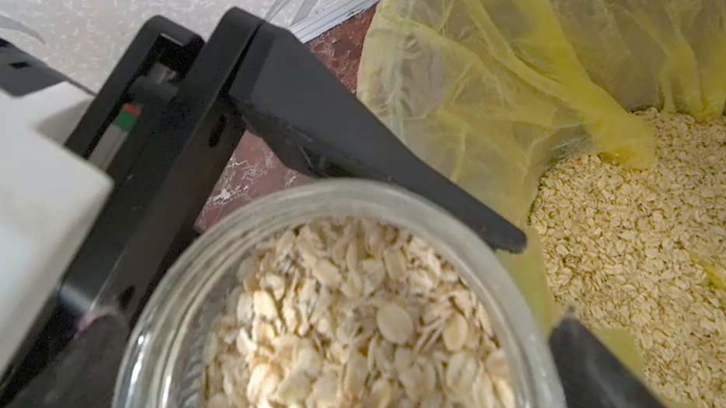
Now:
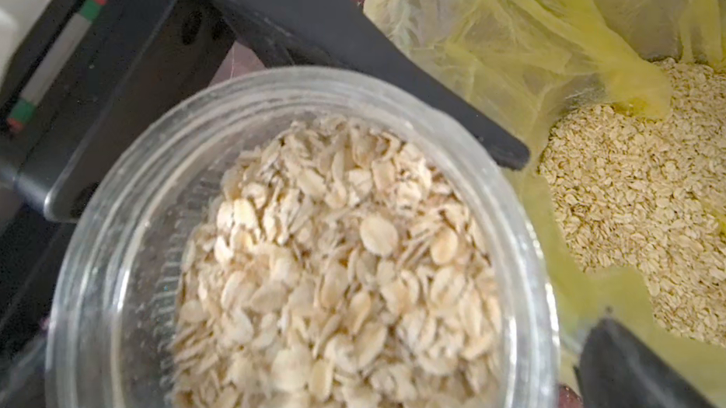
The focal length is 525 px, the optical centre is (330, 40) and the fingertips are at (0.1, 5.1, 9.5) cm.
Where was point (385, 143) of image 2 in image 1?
[394, 232]
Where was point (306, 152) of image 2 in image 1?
[321, 243]
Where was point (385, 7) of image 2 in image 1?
[378, 76]
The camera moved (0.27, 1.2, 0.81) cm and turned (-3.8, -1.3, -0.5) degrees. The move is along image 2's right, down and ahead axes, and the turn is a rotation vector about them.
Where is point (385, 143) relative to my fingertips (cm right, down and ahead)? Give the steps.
Match in image 1: (394, 232)
Lens distortion: small, but non-square pixels can throw off triangulation
Estimated depth: about 10.9 cm
Right of the camera = (x - centre x) * depth / focal length = (385 - 330) * 10.9 / 525 = 1.1 cm
Down from the camera = (y - centre y) * depth / focal length = (143 - 40) * 10.9 / 525 = 2.1 cm
Offset = (right, down, depth) - fingertips = (1.1, 2.1, 10.9) - (0.1, 5.1, 9.5) = (1.0, -3.0, 1.4) cm
Would the fingertips close on that exact spot? no
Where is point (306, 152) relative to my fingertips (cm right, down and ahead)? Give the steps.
Match in image 1: (321, 243)
Lens distortion: small, but non-square pixels can throw off triangulation
Estimated depth: about 10.8 cm
Right of the camera = (x - centre x) * depth / focal length = (306 - 330) * 10.8 / 525 = -0.5 cm
Down from the camera = (y - centre y) * depth / focal length = (152 - 40) * 10.8 / 525 = 2.3 cm
Offset = (right, down, depth) - fingertips = (-0.5, 2.3, 10.8) - (0.1, 5.1, 9.5) = (-0.6, -2.8, 1.3) cm
Would the fingertips close on that exact spot? no
